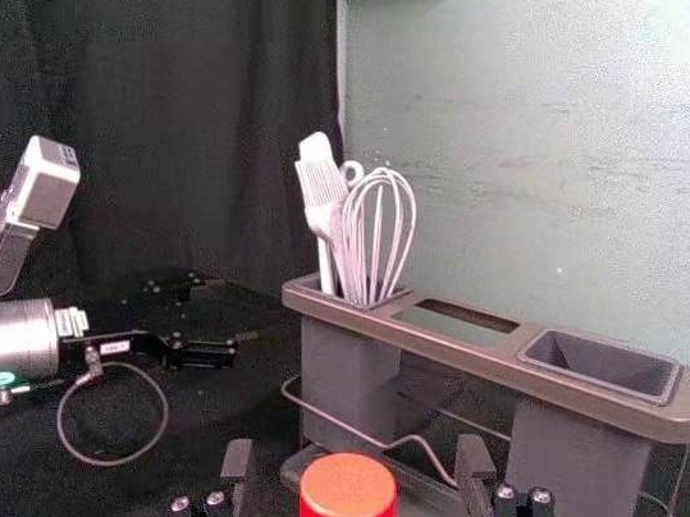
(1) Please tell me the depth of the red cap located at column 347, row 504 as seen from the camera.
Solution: about 13.9 cm
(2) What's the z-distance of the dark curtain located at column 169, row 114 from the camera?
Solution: about 81.1 cm
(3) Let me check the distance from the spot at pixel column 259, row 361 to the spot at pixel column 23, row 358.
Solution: about 26.7 cm
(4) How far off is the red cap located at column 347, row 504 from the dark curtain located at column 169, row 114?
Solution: about 79.1 cm
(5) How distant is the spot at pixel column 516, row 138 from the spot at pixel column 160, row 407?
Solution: about 62.9 cm
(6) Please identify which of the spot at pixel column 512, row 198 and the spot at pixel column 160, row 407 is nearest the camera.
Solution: the spot at pixel column 160, row 407
